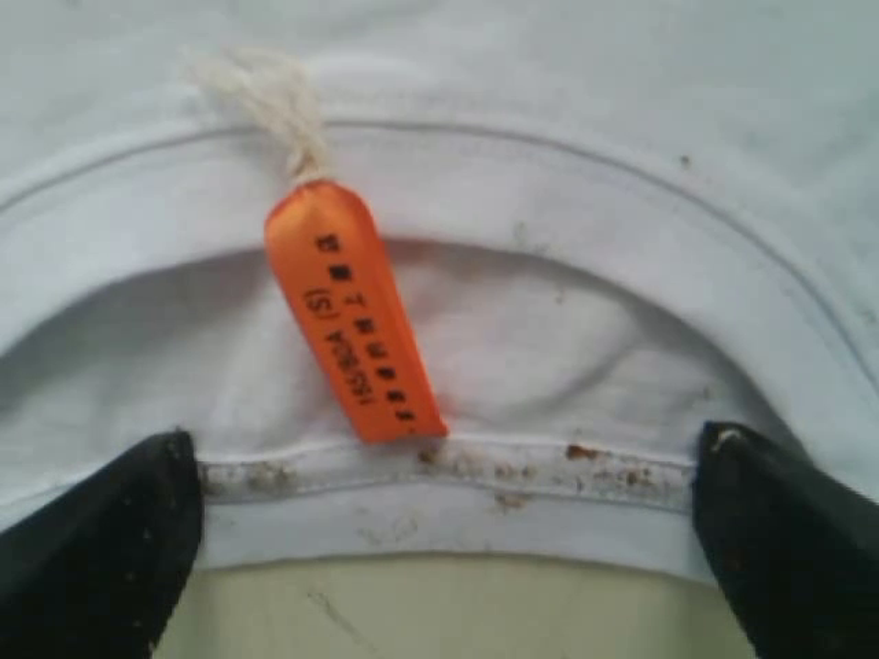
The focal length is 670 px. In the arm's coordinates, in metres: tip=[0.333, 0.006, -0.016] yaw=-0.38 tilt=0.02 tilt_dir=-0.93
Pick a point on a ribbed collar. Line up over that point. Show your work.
Ribbed collar: pixel (453, 497)
Where the gripper would land: (445, 467)
Gap right in the picture ≈ 0.002 m
Gap up in the picture ≈ -0.007 m
Picture right, in the arm's axes = (cos(yaw), sin(yaw)) = (cos(-0.38), sin(-0.38)) = (0.929, -0.371)
Picture up, in the arm's axes = (-sin(yaw), cos(yaw)) = (0.371, 0.929)
Move = gap right · picture right + gap up · picture up = 0.002 · (0.929, -0.371) + (-0.007) · (0.371, 0.929) = (-0.001, -0.007) m
New position = tip + move = (0.333, 0.006) + (-0.001, -0.007) = (0.332, -0.001) m
Distance to move = √((-0.001)² + (-0.007)²) = 0.007 m
Already lined up (within 0.02 m)? 0.007 < 0.02, so yes
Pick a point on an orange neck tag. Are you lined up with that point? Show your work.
Orange neck tag: pixel (350, 316)
Where the gripper would land: (445, 467)
Gap right in the picture ≈ -0.014 m
Gap up in the picture ≈ 0.036 m
Picture right, in the arm's axes = (cos(yaw), sin(yaw)) = (cos(-0.38), sin(-0.38)) = (0.929, -0.371)
Picture up, in the arm's axes = (-sin(yaw), cos(yaw)) = (0.371, 0.929)
Move = gap right · picture right + gap up · picture up = -0.014 · (0.929, -0.371) + 0.036 · (0.371, 0.929) = (0.000, 0.039) m
New position = tip + move = (0.333, 0.006) + (0.000, 0.039) = (0.333, 0.045) m
Distance to move = √(0.000² + 0.039²) = 0.039 m
Lined up (within 0.02 m)? 0.039 ≥ 0.02, so no
